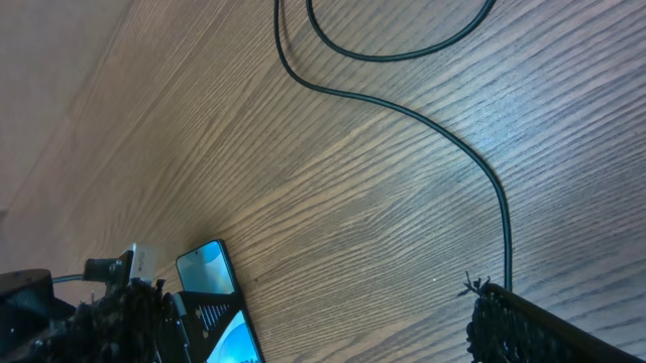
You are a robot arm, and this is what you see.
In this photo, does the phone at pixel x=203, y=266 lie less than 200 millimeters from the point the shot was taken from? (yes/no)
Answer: no
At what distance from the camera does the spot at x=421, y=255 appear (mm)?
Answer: 265 millimeters
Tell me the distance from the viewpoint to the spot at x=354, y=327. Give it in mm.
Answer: 300 millimeters
